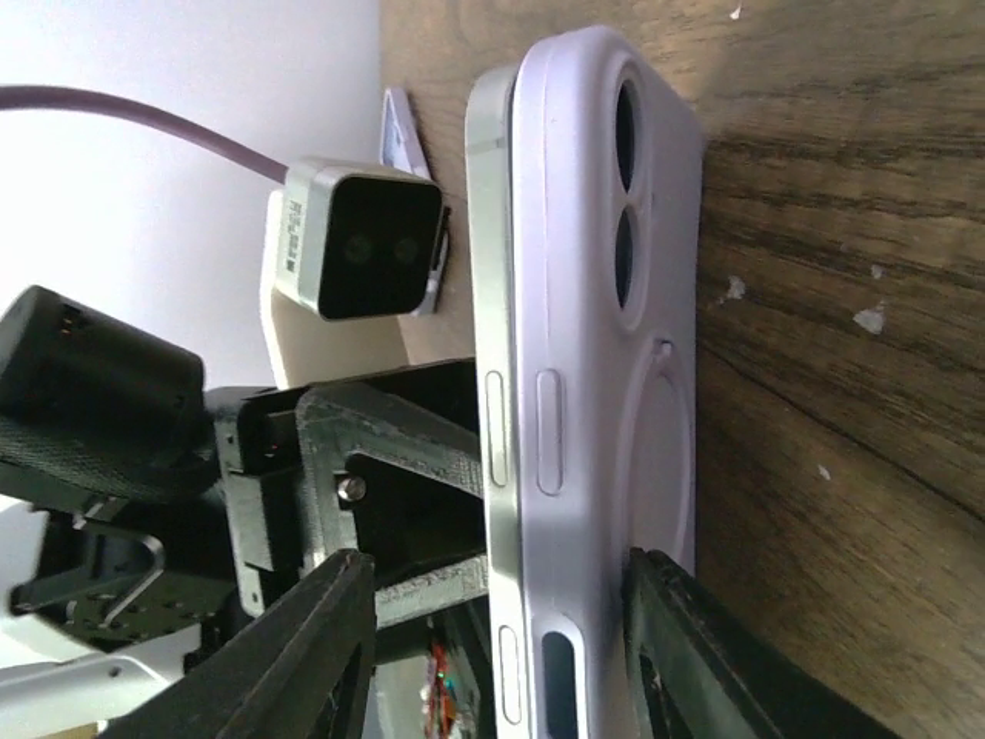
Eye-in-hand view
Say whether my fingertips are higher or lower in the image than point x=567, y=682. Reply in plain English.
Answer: The fingertips are higher in the image.
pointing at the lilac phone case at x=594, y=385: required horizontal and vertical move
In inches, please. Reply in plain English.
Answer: That's 0.5 in to the right and 1.4 in up.
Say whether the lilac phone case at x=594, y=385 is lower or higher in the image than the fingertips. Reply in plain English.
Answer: In the image, the lilac phone case at x=594, y=385 appears higher than the fingertips.
